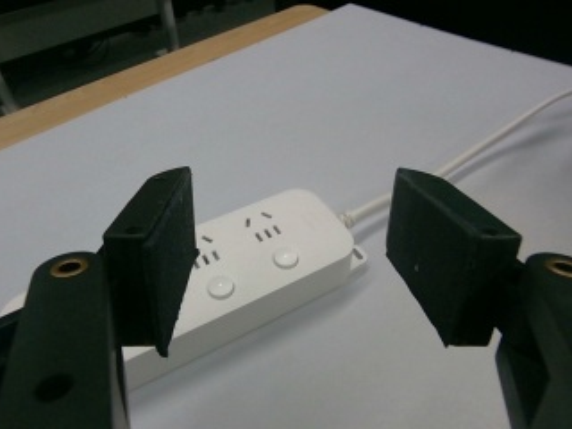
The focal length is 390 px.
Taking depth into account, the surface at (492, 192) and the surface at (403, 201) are 25.5 cm apart.
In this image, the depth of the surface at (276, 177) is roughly 33.2 cm.
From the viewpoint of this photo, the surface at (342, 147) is 36.2 cm away.
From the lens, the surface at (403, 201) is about 10.5 cm away.
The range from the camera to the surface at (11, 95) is 166.7 cm.
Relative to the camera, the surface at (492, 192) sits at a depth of 32.1 cm.
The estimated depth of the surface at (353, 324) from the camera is 23.8 cm.
